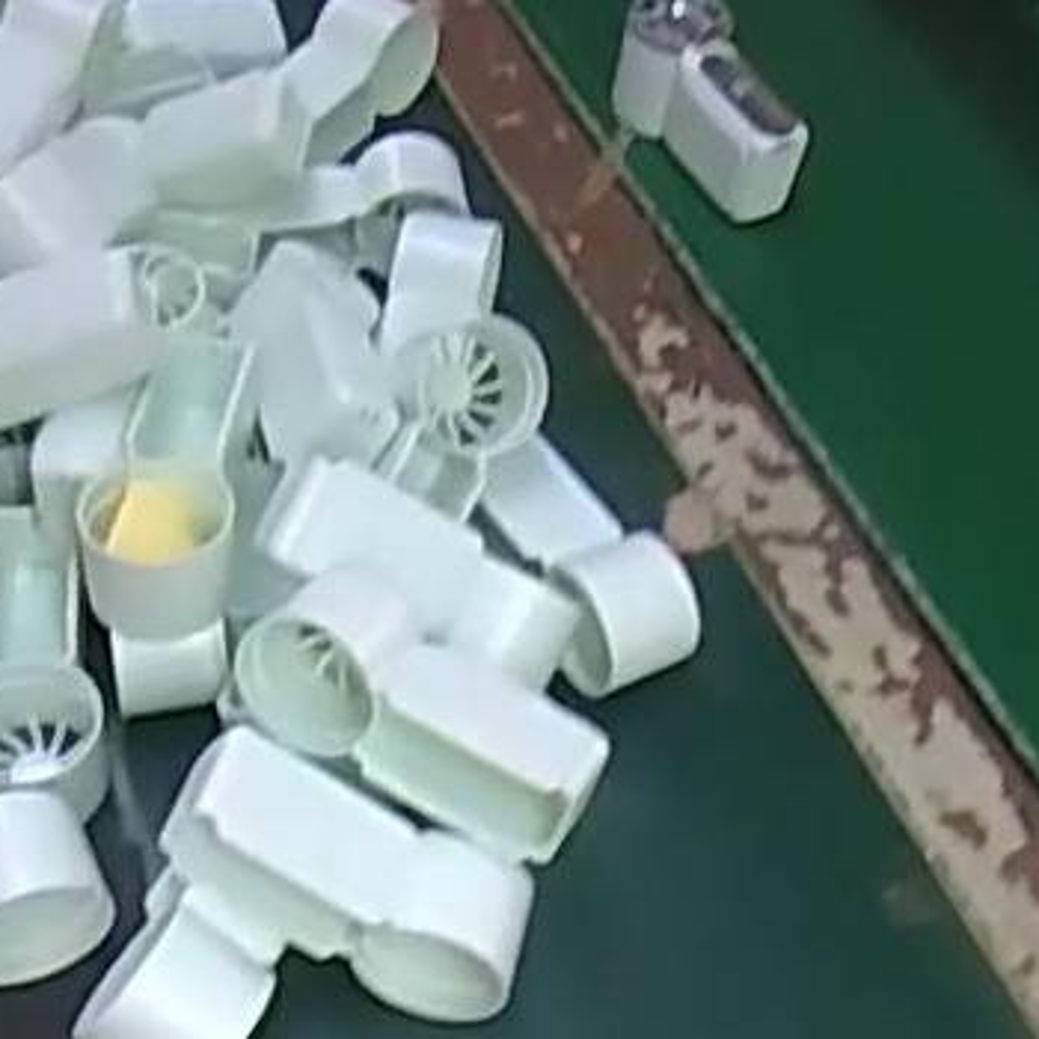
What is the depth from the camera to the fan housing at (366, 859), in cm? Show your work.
Edges: (177, 797), (517, 970)
True size across the line of sight ≈ 9.6 cm
Size in the image = √((517 − 177)² + (970 − 797)²) = 381 px
Focal length ≈ 1700 px
Distance = focal length × true size / size in the image = 1700 × 9.6 / 381 = 42.8 cm
